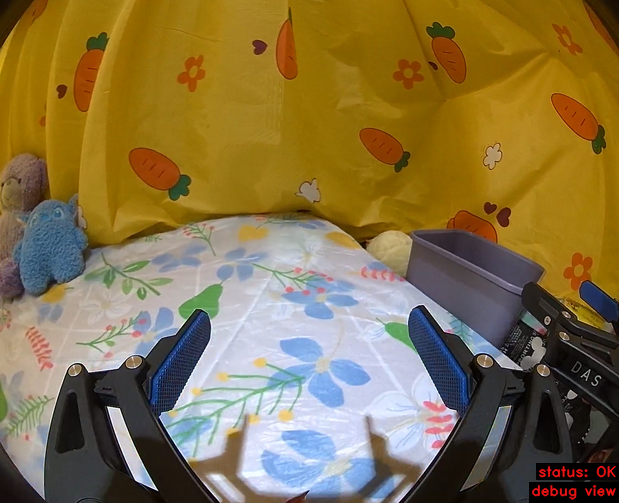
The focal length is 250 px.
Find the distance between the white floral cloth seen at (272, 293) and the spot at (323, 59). 53 centimeters
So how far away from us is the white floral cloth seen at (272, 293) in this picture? 34 centimeters
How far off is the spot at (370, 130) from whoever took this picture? 55 centimeters
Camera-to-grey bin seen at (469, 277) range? 28 centimeters
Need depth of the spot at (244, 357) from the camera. 24 centimeters
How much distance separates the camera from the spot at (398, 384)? 21 centimeters
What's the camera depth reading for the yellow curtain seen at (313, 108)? 46 centimeters
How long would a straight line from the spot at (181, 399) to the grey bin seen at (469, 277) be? 37 centimeters
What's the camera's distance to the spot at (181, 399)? 18 centimeters
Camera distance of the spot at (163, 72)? 34 centimeters
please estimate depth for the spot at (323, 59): 45 centimeters
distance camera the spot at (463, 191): 53 centimeters
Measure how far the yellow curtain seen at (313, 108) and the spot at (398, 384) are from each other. 52 centimeters
